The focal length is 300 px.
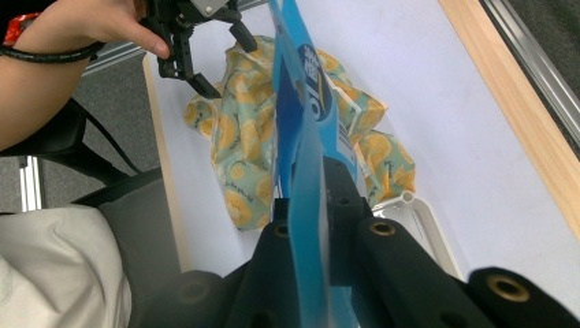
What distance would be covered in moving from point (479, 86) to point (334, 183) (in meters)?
0.462

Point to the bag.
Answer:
[271, 153]

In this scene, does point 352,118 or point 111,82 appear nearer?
point 352,118

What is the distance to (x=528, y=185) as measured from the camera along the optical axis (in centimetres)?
40.2

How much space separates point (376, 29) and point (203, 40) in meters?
0.298

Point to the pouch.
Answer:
[301, 156]

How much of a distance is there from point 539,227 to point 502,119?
0.508 feet

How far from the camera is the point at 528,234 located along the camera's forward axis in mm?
387

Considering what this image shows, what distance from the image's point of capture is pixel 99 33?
0.316 meters

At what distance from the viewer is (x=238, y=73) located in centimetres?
37.7

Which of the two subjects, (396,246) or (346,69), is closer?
(396,246)

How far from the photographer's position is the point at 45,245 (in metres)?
0.479

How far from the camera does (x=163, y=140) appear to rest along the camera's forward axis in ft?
1.599

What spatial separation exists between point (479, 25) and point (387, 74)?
0.180 meters

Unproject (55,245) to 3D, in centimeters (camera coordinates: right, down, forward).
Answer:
(-38.2, 13.4, 48.1)

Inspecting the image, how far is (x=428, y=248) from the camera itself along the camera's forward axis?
1.295ft

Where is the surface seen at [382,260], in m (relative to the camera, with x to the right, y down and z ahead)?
(0.019, 0.020, 0.061)

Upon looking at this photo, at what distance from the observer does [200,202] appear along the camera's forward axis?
450 millimetres

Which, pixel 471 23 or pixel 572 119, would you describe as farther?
pixel 572 119
